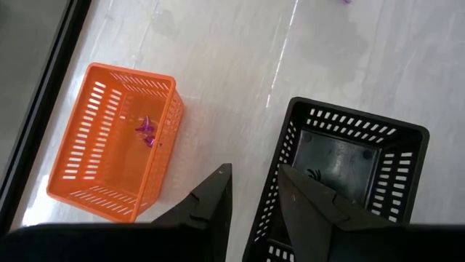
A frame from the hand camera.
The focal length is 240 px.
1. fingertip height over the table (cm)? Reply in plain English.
The tips are 15.6 cm up.
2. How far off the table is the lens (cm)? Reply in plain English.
The camera is at 26.6 cm.
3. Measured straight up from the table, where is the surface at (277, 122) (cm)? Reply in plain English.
It's 0.0 cm up.
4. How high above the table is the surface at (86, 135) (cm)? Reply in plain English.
It's 3.7 cm up.
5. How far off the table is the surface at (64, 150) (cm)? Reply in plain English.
It's 5.6 cm up.
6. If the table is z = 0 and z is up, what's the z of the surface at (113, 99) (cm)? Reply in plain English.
It's 1.7 cm up.
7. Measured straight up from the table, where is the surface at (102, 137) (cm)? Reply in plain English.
It's 1.5 cm up.
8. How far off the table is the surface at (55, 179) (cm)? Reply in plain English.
Its height is 5.6 cm.
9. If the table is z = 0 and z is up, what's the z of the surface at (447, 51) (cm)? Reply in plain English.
Its height is 0.0 cm.
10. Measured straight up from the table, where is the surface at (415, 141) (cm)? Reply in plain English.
It's 4.8 cm up.
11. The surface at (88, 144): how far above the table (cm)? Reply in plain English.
It's 3.1 cm up.
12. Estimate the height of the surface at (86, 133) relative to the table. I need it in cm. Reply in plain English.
It's 3.8 cm up.
